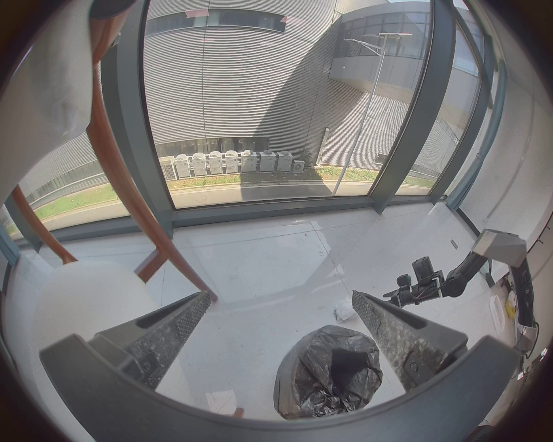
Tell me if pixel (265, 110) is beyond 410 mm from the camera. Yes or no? Yes.
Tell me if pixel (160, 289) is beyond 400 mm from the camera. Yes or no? Yes.
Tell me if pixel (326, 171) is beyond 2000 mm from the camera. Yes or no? No.
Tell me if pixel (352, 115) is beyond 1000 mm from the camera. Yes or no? No.
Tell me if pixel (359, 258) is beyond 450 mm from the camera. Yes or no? Yes.
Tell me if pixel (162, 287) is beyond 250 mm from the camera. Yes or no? Yes.
